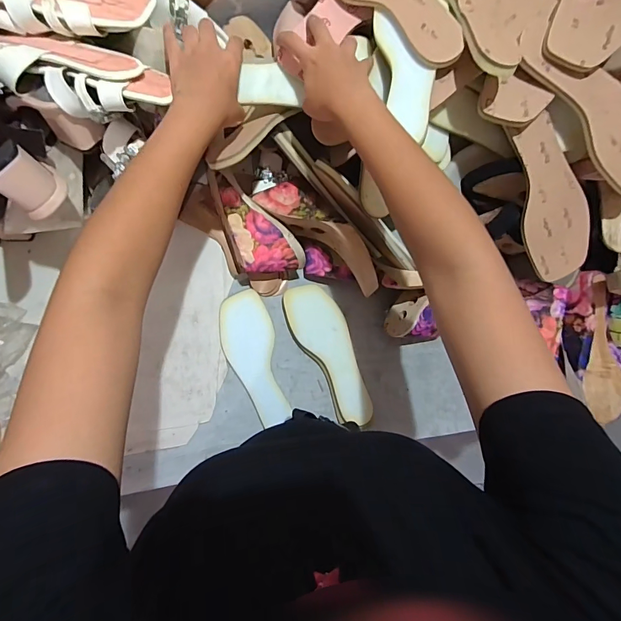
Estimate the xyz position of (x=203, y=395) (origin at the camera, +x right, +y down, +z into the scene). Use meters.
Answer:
(-0.163, 0.130, 0.579)

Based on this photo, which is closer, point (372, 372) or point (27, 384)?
point (27, 384)

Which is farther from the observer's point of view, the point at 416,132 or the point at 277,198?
the point at 277,198

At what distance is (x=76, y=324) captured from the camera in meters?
0.260

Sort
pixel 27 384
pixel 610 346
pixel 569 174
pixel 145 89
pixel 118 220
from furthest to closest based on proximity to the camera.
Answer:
pixel 610 346, pixel 569 174, pixel 145 89, pixel 118 220, pixel 27 384

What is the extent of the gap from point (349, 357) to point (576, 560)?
416 millimetres

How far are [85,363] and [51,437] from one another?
0.164 feet

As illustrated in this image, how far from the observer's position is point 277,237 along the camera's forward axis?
1.790ft

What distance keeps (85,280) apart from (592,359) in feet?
2.090

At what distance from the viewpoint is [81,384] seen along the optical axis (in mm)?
237

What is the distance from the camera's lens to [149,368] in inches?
22.75

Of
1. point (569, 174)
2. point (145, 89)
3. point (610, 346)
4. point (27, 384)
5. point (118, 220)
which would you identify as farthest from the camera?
point (610, 346)

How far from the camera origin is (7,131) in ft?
1.492

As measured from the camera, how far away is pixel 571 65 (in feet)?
1.376

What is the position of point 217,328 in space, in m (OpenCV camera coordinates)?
(-0.146, 0.029, 0.590)

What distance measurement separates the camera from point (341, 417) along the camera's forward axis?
1.953 ft

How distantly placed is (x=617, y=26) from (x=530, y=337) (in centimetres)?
39.8

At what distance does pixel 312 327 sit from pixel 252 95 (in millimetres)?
328

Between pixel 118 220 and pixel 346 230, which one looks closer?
pixel 118 220

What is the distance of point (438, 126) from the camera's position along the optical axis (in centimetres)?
47.9

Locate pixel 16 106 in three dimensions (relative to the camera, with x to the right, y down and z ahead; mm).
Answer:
(-350, -243, 451)

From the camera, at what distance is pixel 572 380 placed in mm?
544

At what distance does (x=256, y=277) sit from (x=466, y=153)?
0.360 m
